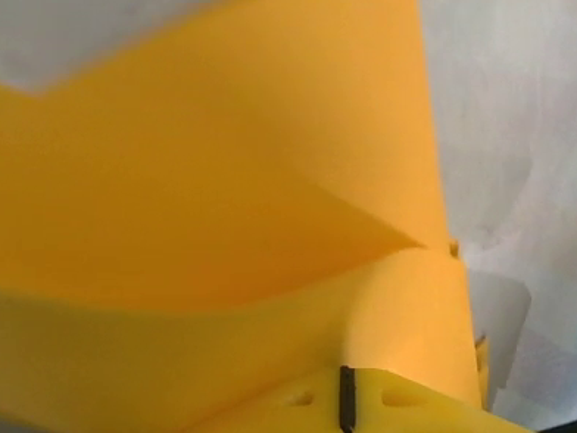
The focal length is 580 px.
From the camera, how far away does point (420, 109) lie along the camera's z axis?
0.09m

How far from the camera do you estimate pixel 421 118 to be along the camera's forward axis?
8.6 centimetres

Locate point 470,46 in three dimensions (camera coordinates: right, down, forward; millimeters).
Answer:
(29, -27, 88)

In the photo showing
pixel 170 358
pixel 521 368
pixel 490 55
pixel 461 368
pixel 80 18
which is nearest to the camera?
pixel 80 18

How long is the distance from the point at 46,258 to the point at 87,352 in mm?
13

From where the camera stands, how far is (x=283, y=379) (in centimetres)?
8.4

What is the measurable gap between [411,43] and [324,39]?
1.7 centimetres

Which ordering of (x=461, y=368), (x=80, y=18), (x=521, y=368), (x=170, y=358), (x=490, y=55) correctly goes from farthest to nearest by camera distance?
(x=521, y=368) > (x=461, y=368) > (x=490, y=55) > (x=170, y=358) > (x=80, y=18)

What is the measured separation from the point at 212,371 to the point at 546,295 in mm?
107

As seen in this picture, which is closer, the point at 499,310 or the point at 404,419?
the point at 404,419

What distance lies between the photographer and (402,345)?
102mm

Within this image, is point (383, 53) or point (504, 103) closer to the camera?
point (383, 53)

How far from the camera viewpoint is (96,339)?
0.211 feet

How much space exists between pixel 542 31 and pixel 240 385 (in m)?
0.08

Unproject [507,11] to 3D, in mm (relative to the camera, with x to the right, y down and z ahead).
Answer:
(36, -34, 92)

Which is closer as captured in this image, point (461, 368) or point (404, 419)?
point (404, 419)

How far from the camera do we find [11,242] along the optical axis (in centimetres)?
5.4

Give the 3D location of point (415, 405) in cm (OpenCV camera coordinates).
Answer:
(1.7, 2.5, 7.7)

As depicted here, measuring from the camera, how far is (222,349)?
76 millimetres

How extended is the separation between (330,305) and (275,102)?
0.03 metres

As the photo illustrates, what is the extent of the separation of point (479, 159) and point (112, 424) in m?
0.07

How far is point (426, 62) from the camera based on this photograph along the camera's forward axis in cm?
8.2

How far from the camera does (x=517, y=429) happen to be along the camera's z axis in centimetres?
6.9
